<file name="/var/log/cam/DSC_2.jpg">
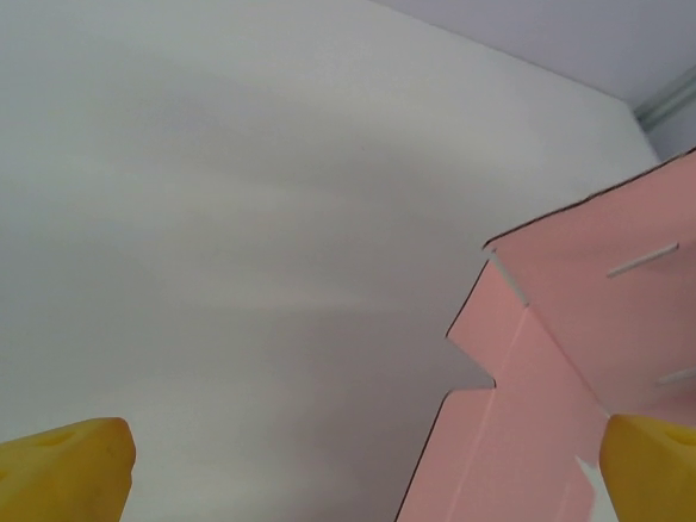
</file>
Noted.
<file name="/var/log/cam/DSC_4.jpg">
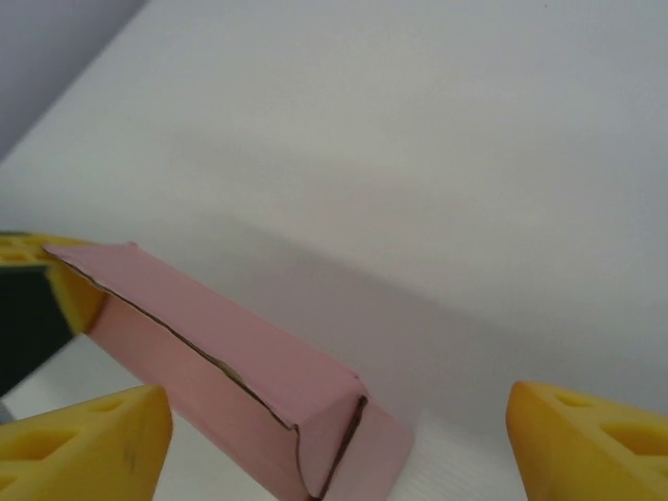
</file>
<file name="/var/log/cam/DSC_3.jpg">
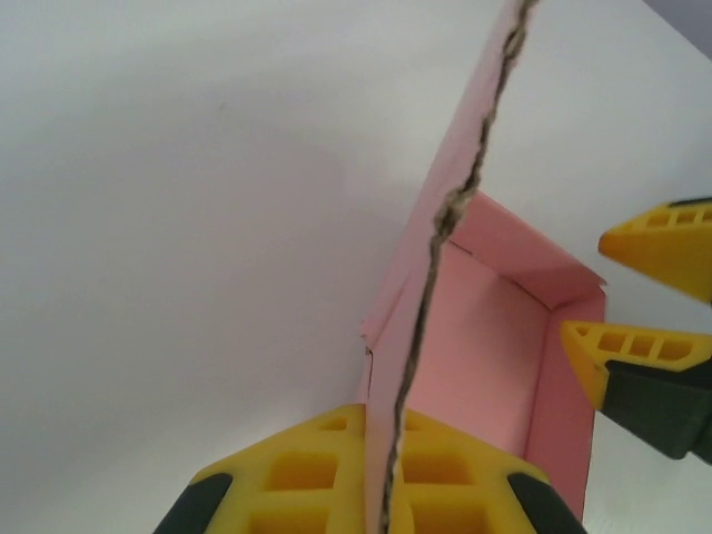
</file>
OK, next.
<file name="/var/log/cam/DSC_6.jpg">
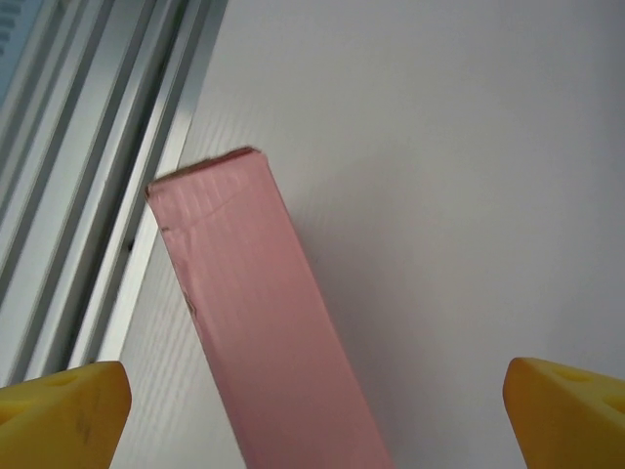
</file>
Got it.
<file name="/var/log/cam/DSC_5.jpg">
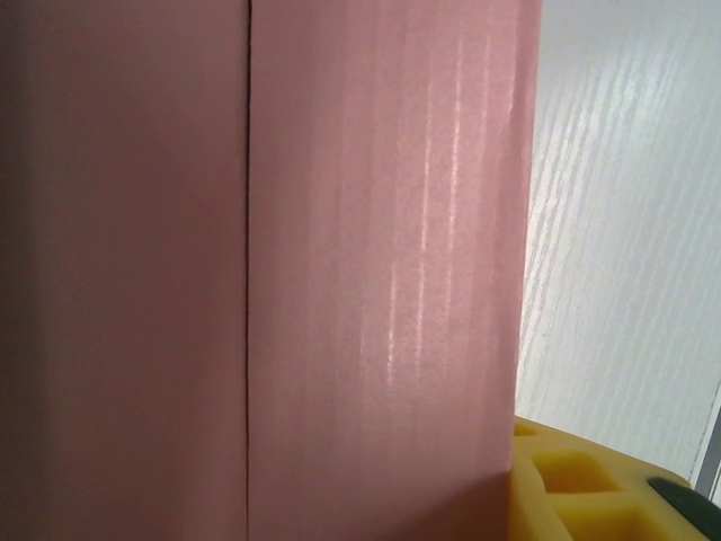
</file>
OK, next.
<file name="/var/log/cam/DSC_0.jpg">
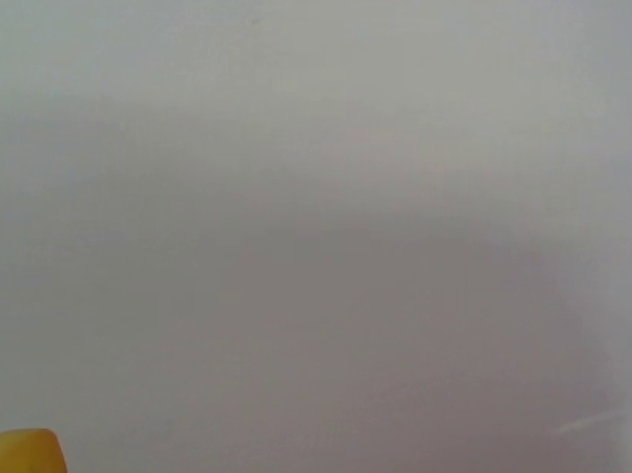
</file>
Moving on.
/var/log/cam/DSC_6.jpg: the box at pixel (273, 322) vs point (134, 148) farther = point (134, 148)
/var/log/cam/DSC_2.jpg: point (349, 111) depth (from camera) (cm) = 40.4
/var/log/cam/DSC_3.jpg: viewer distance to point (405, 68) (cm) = 34.8
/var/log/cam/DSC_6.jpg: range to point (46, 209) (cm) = 23.6
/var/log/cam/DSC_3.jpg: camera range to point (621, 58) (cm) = 45.6
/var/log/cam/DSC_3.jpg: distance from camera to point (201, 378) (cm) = 20.5
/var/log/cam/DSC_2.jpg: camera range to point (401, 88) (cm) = 45.8
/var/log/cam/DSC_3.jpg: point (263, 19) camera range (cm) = 32.8
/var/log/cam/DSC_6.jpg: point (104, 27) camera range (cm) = 26.6
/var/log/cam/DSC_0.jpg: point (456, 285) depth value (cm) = 30.3
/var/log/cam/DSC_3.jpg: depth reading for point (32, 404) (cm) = 18.2
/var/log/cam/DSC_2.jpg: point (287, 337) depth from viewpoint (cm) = 27.9
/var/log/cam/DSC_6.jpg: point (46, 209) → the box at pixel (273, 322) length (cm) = 20.3
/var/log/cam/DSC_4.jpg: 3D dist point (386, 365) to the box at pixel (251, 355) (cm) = 13.3
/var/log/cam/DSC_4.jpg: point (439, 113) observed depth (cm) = 31.1
